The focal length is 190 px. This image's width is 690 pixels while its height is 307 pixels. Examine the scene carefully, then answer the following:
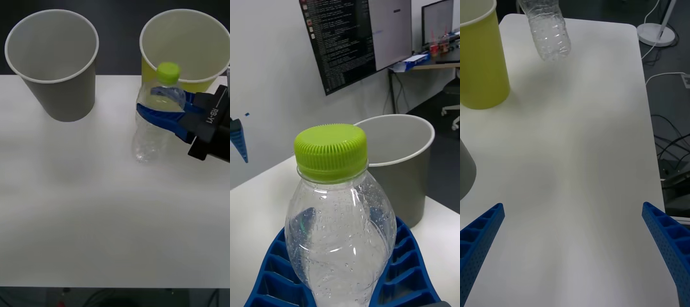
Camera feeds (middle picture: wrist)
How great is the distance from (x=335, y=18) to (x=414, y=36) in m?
1.41

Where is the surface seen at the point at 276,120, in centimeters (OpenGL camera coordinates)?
(-58.0, 29.8, -165.1)

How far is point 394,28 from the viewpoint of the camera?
1.69 meters

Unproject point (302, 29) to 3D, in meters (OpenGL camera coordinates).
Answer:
(-0.327, 1.031, -1.534)

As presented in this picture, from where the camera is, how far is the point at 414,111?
268.2 cm

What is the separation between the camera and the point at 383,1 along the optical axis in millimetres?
1538

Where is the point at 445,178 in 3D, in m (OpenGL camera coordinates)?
(0.824, -0.190, -1.502)

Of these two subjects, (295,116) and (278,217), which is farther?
(295,116)

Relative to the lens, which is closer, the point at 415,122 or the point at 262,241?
the point at 415,122

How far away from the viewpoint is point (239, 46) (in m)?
1.32

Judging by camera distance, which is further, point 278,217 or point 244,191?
point 244,191

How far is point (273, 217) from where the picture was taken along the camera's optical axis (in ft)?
2.00

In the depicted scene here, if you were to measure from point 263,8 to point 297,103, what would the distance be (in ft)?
2.32

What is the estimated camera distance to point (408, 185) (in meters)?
0.36

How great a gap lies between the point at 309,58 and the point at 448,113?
184.2 cm

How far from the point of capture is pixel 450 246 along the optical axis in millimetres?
397

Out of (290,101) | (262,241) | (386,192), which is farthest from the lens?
(290,101)

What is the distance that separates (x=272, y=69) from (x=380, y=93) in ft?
4.17

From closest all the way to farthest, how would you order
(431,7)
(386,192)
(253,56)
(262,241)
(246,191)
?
1. (386,192)
2. (262,241)
3. (246,191)
4. (253,56)
5. (431,7)

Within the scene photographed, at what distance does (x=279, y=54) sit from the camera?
4.894 ft

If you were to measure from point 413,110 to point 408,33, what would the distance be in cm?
111.3

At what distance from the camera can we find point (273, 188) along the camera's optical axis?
0.75m

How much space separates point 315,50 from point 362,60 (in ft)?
1.50
